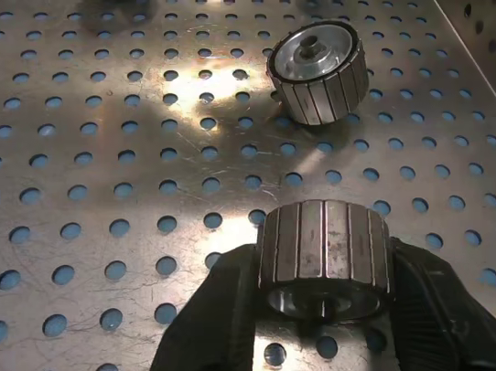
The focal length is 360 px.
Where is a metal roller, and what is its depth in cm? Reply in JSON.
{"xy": [317, 68], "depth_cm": 13.3}
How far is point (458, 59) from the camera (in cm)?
18.2
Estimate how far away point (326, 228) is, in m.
0.091
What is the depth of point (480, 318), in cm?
6.9
